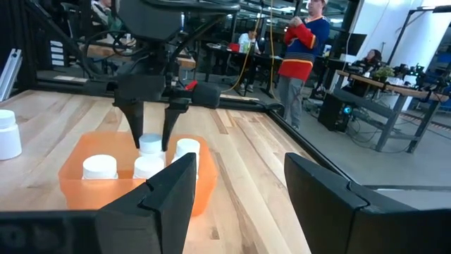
Figure out whether the bottle at pixel <15, 149> lies left or right of the hand.
Left
What distance separates the bottle at pixel <15, 149> from the camera? Give it in cm.
~36.3 centimeters
